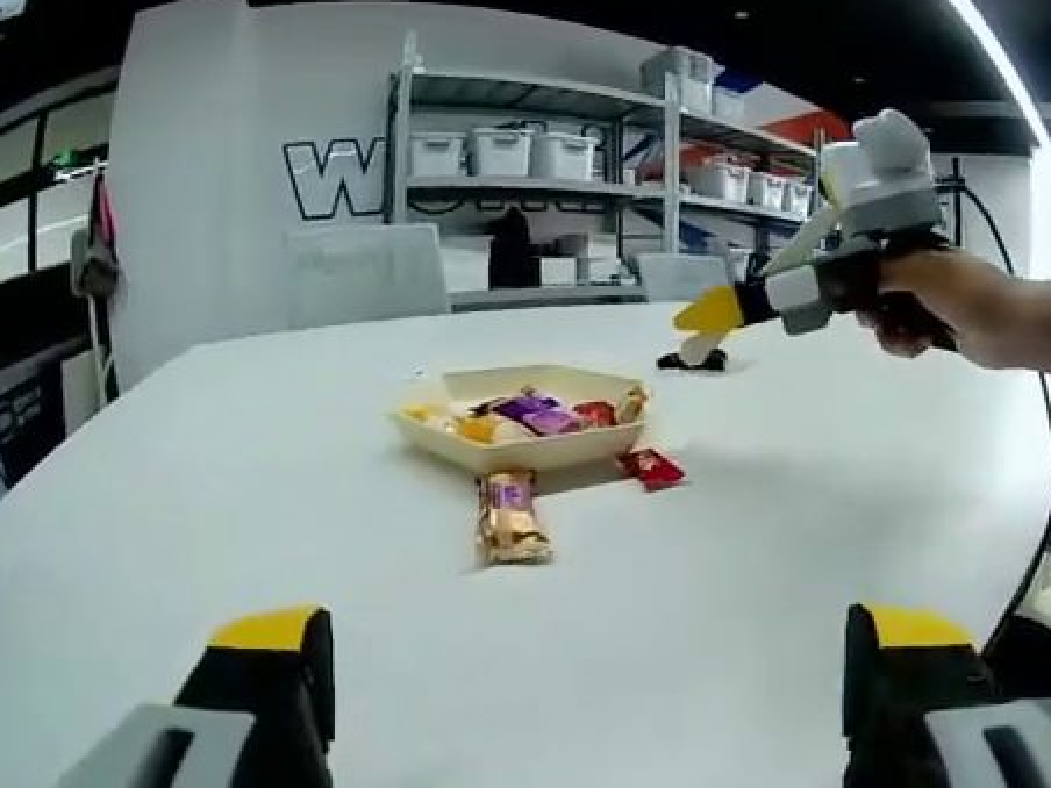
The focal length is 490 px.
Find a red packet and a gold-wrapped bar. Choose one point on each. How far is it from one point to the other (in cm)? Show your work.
Red packet: pixel (649, 466), depth ~ 32.9 cm
Gold-wrapped bar: pixel (512, 517), depth ~ 25.0 cm
Difference across the image ~ 8.3 cm
Depth difference = 32.9 - 25.0 = 7.9 cm
Total distance = sqrt(difference across the image**2 + depth difference**2) = sqrt(8.3**2 + 7.9**2) = 11.5 cm
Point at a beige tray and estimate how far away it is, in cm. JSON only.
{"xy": [442, 447], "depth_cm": 33.1}
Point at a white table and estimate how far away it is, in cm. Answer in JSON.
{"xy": [184, 538], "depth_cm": 21.8}
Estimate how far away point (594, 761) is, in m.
0.126
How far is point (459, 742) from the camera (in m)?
0.130
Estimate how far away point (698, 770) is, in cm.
12.0
